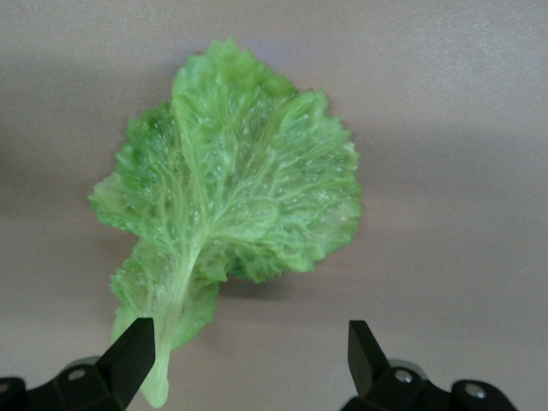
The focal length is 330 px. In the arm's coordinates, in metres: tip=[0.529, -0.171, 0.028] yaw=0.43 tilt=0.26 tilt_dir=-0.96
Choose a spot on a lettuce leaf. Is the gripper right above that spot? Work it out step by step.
Lettuce leaf: pixel (227, 193)
Where the gripper would land: (254, 287)
Error right in the image ≈ -0.010 m
Error up in the image ≈ 0.067 m
Image right, in the arm's axes = (cos(yaw), sin(yaw)) = (cos(0.43), sin(0.43)) = (0.909, 0.417)
Image up, in the arm's axes = (-sin(yaw), cos(yaw)) = (-0.417, 0.909)
Move = error right × image right + error up × image up = -0.010 × (0.909, 0.417) + 0.067 × (-0.417, 0.909) = (-0.037, 0.057) m
Target = tip + move = (0.529, -0.171) + (-0.037, 0.057) = (0.492, -0.114) m
Length of the move = √((-0.037)² + 0.057²) = 0.068 m
Lined up (within 0.02 m)? 0.068 ≥ 0.02, so no
